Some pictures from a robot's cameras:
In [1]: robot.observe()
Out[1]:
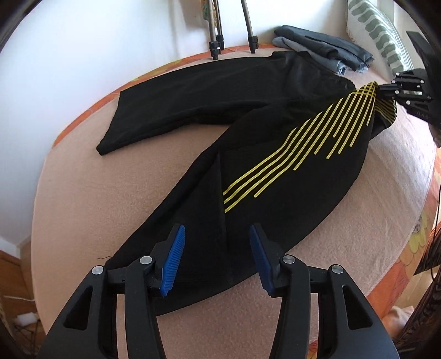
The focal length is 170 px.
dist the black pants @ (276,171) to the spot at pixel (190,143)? 4.0 inches
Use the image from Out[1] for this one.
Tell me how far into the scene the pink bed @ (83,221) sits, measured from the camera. 6.5 inches
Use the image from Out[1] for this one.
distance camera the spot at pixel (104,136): 8.8 inches
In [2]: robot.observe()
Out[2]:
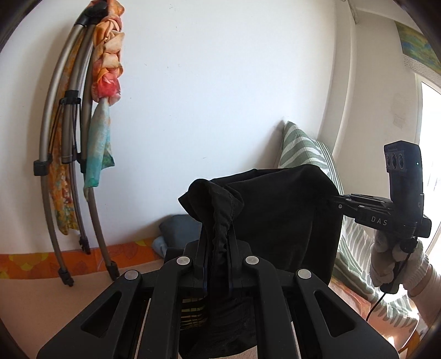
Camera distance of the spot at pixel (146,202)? 14.6 inches
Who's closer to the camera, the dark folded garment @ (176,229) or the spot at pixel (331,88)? the dark folded garment @ (176,229)
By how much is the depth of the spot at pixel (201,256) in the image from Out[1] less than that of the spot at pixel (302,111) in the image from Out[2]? 21.2 inches
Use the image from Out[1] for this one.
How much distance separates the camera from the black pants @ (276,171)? 5.6 inches
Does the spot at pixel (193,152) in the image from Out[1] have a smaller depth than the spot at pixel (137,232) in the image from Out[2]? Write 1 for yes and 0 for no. 1
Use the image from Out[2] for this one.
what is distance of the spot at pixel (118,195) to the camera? 12.6 inches
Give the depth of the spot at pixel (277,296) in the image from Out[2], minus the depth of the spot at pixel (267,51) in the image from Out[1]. -11.5 inches
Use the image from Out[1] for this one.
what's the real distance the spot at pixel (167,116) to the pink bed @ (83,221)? 6.9 inches
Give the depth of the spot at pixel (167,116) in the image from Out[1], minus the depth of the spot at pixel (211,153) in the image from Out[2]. -9.4 inches
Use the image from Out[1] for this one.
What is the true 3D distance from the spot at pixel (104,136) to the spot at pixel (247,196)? 9.5 inches
